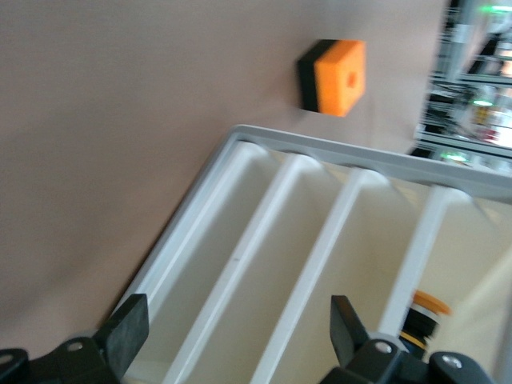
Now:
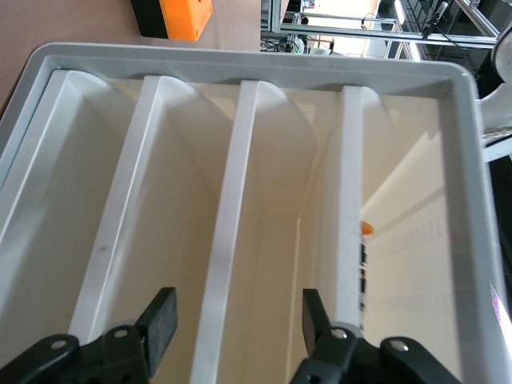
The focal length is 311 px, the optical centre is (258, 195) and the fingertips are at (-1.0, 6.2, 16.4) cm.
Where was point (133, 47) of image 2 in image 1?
[287, 133]
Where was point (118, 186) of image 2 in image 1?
[254, 223]
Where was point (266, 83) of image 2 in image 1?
[372, 171]
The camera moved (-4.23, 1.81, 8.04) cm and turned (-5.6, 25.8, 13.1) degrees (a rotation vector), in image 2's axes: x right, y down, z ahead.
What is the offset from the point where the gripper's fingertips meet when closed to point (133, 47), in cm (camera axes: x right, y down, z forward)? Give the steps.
In image 1: (287, 133)
Lens distortion: small
Corrected for the turn = (287, 133) rotated by (5.6, -25.8, -13.1) degrees = (121, 106)
Parallax in y = 106 - 47 = 59 px
Pixels from centre = 106 - 195 = -89 px
Depth = (focal length · move down - pixels from centre · move ahead) / parallax = (311 · 1.81 - (-89) · 8.04) / 59 = (562.91 - (-715.56)) / 59 = 1278.47 / 59 = 21.7 cm
Right of the camera = (x - centre x) · depth / focal length = (133 - 258) · 21.7 / 311 = -8.7 cm
Down from the camera = (y - centre y) · depth / focal length = (47 - 195) · 21.7 / 311 = -10.3 cm
From the fingertips = (right, down, depth) - fingertips = (-8.7, -10.3, 21.7) - (-1.0, 6.2, 16.4) = (-7.7, -16.5, 5.3) cm
Is that point where the fingertips would close? no
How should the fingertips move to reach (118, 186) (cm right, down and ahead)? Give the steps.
In image 1: (254, 223)
Lens distortion: small
Corrected for the turn = (254, 223) rotated by (5.6, -25.8, -13.1) degrees = (108, 211)
Parallax in y = 211 - 186 = 25 px
Pixels from centre = 211 - 195 = 16 px
Depth = (focal length · move down - pixels from centre · move ahead) / parallax = (311 · 1.81 - 16 · 8.04) / 25 = (562.91 - 128.64) / 25 = 434.27 / 25 = 17.4 cm
Right of the camera = (x - centre x) · depth / focal length = (118 - 258) · 17.4 / 311 = -7.8 cm
Down from the camera = (y - centre y) · depth / focal length = (186 - 195) · 17.4 / 311 = -0.5 cm
From the fingertips = (right, down, depth) - fingertips = (-7.8, -0.5, 17.4) - (-1.0, 6.2, 16.4) = (-6.8, -6.7, 1.0) cm
Is that point where the fingertips would close? no
